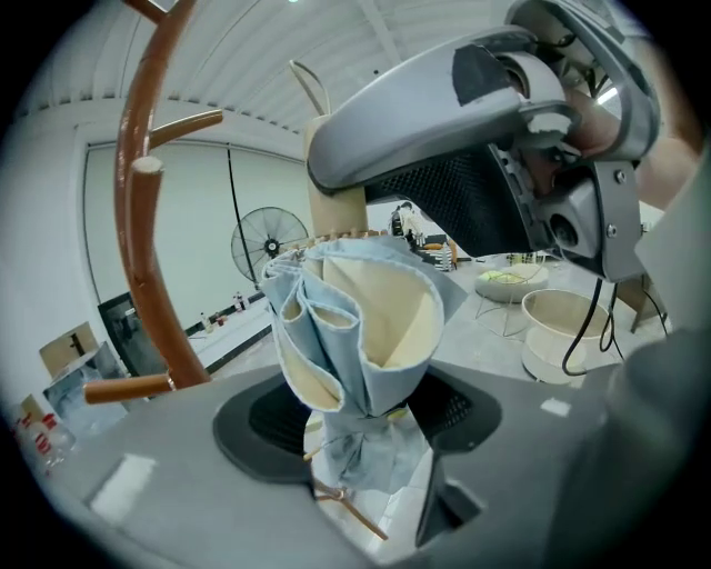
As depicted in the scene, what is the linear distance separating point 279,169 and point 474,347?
3265mm

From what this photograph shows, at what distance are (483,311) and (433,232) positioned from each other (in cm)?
221.3

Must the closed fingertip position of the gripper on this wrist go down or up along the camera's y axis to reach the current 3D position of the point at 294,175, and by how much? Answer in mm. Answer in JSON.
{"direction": "up", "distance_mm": 1841}

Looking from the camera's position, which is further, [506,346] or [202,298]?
[202,298]

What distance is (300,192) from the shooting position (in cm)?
260.4

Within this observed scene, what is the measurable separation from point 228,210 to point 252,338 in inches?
59.91

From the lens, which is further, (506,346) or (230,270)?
(230,270)

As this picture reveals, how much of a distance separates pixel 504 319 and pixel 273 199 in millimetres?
3169

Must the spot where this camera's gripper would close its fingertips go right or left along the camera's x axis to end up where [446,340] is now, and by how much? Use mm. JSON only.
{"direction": "right", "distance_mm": 737}

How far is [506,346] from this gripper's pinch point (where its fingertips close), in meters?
1.526

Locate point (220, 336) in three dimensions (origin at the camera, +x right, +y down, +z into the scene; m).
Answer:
(-1.375, 0.560, 1.366)

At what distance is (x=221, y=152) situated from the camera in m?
1.378

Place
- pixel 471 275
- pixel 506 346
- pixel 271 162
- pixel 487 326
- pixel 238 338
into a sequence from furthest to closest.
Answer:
1. pixel 471 275
2. pixel 271 162
3. pixel 238 338
4. pixel 487 326
5. pixel 506 346

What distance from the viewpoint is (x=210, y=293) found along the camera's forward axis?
1.440 meters

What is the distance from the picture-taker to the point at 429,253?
298.8cm

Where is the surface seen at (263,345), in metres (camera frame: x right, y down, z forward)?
(-1.050, 0.725, 1.672)

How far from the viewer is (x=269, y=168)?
202.0cm

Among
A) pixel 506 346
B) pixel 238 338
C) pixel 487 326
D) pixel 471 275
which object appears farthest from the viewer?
pixel 471 275

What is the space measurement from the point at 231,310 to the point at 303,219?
1835 millimetres

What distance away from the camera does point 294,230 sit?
1.553m

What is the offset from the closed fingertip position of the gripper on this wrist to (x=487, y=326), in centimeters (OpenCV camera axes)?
(117.6, 36.5, 117.4)

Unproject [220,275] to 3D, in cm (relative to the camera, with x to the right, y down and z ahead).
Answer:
(-150.7, -6.1, 154.7)

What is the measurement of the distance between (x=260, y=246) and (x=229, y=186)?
3.354 ft

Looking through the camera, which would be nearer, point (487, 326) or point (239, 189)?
point (487, 326)

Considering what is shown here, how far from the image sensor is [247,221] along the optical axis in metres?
1.299

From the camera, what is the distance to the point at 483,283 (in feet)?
5.620

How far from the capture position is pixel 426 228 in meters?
3.248
